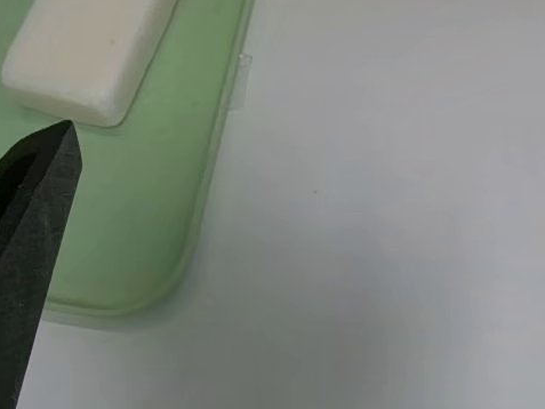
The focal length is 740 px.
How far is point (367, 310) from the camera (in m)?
0.307
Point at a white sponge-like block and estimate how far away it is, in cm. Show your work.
Location: (83, 47)
Edges: (33, 5), (150, 59)
Size in the image = √((150 - 33)² + (59 - 5)²) = 129 px
Physical size ≈ 6.2 cm
Depth = focal length × physical size / size in the image = 740 × 6.2 / 129 = 35.6 cm
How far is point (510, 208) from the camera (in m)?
0.318
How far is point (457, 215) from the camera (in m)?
0.320
